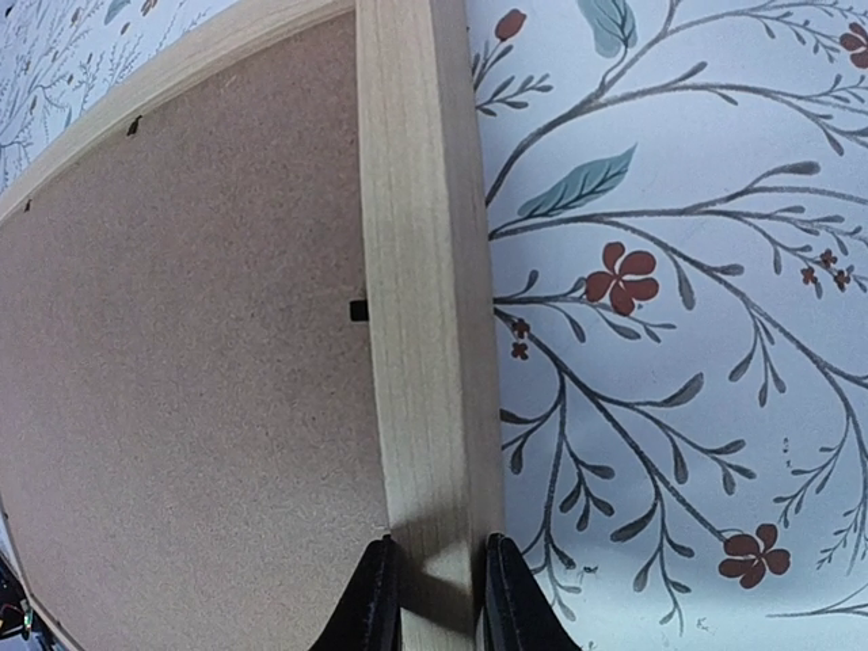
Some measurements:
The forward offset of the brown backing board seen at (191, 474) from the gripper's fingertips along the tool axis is 2 in.
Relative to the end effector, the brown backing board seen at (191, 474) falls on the left.
